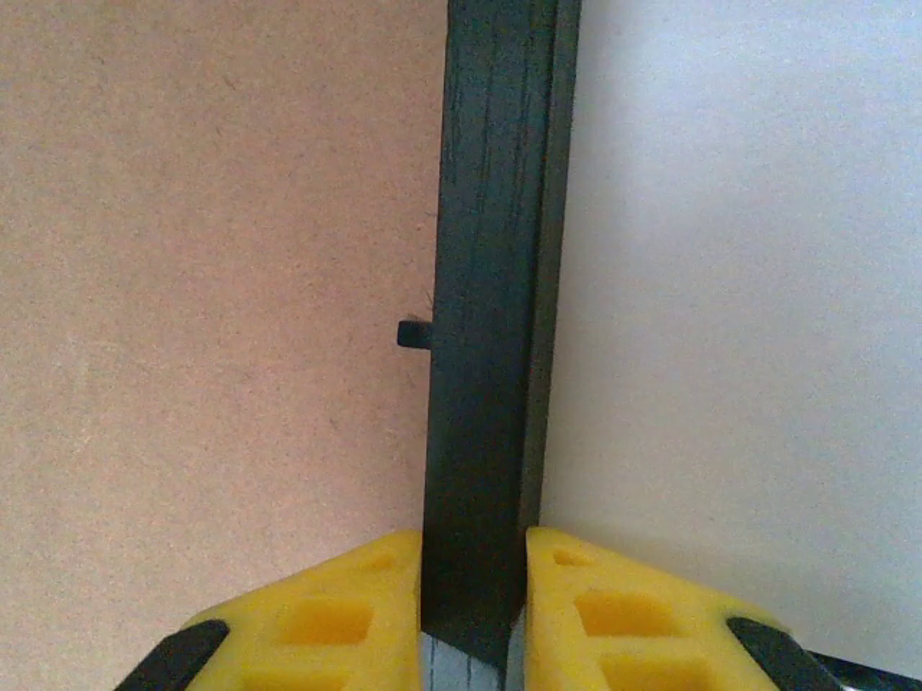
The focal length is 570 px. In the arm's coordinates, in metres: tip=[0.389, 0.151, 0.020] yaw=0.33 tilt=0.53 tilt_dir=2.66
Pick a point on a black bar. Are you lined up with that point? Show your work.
Black bar: pixel (510, 56)
Spot straight below the gripper: (473, 561)
Gap right in the picture: about 0.011 m
Gap up in the picture: about 0.073 m
Picture right, in the arm's axes = (cos(yaw), sin(yaw)) = (cos(0.33), sin(0.33)) = (0.946, 0.324)
Picture up, in the arm's axes = (-sin(yaw), cos(yaw)) = (-0.324, 0.946)
Move = gap right * picture right + gap up * picture up = 0.011 * (0.946, 0.324) + 0.073 * (-0.324, 0.946) = (-0.013, 0.073) m
Goal = tip + move = (0.389, 0.151) + (-0.013, 0.073) = (0.376, 0.224) m
Length of the move = sqrt((-0.013)^2 + 0.073^2) = 0.074 m
Lined up (within 0.02 m)? 0.074 >= 0.02, so no
